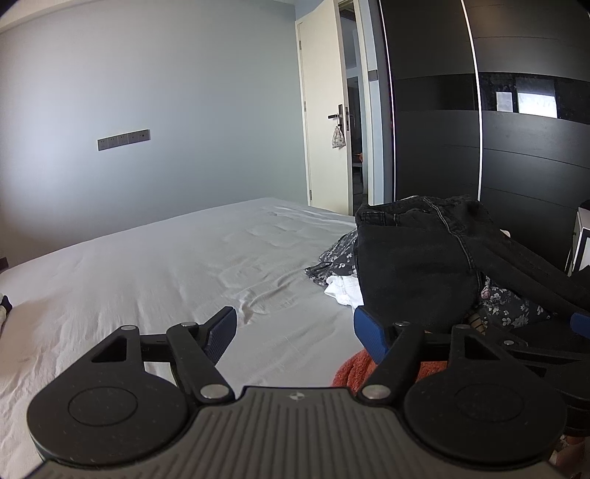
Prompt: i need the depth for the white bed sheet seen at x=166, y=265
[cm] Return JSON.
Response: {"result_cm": 76}

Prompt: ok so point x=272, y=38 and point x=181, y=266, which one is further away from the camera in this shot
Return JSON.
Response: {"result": "point x=272, y=38"}

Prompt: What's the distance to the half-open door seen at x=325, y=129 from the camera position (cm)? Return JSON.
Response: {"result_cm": 209}

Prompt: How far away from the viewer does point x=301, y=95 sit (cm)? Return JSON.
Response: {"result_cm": 235}

